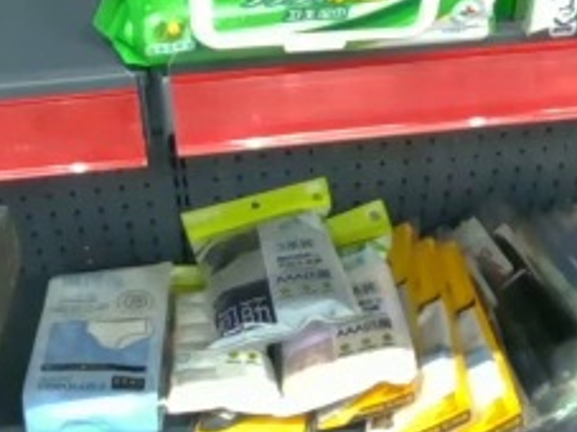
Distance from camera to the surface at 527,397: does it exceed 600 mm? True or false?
True.

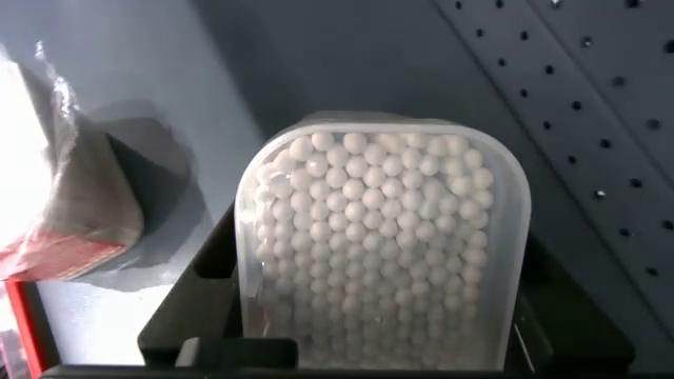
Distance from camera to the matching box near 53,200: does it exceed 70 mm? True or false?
True.

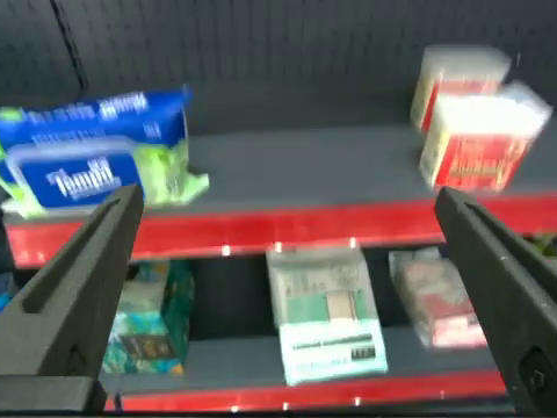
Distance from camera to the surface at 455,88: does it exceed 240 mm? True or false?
True.

